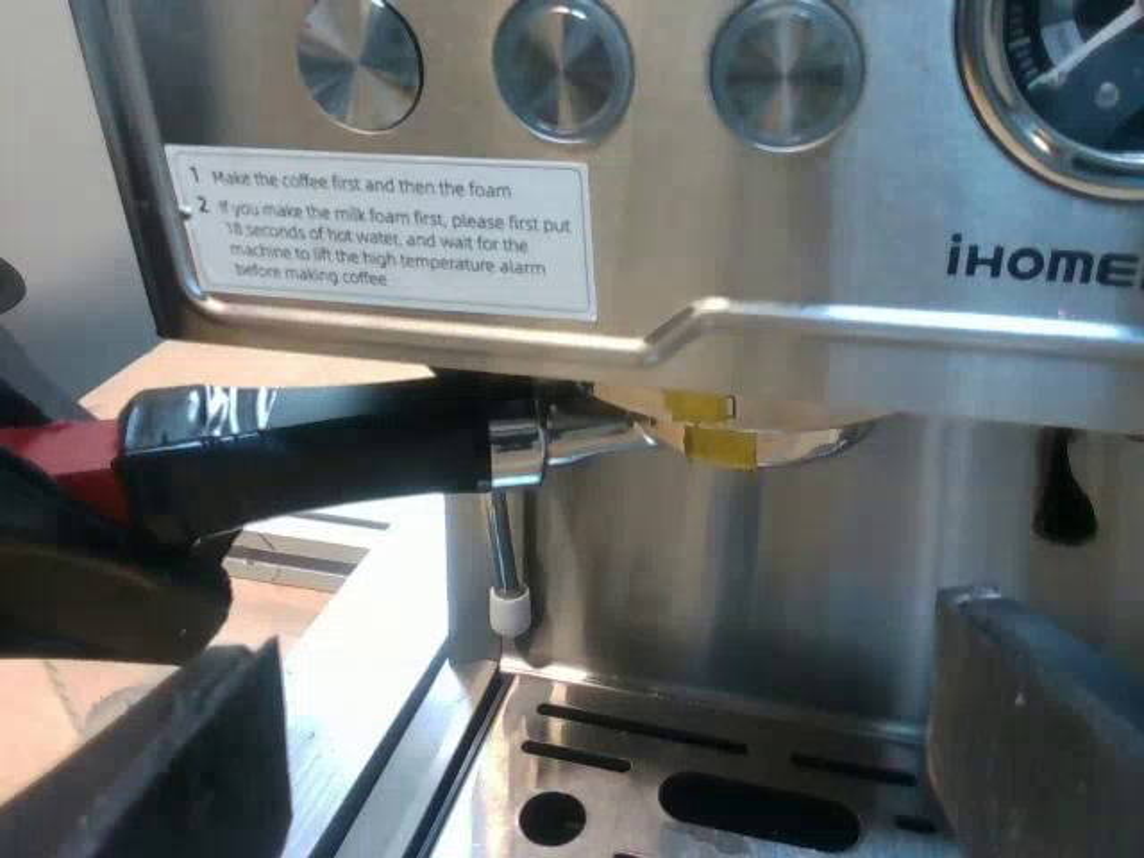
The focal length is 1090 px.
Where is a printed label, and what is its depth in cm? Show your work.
Position in the image: (385, 231)
Opposite edges: (377, 307), (384, 155)
Apparent size = √((384 - 377)² + (307 - 155)²) = 152 px
Real size ≈ 2.5 cm
Distance = focal length · real size / apparent size = 1090 · 2.5 / 152 = 17.9 cm
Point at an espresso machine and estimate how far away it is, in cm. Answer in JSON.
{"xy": [858, 535], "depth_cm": 30.6}
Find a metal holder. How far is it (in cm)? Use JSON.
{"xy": [715, 438], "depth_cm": 21.2}
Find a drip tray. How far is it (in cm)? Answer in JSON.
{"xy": [715, 749], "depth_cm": 33.1}
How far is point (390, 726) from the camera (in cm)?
35.3
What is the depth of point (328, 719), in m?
0.356
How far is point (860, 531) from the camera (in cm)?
30.6
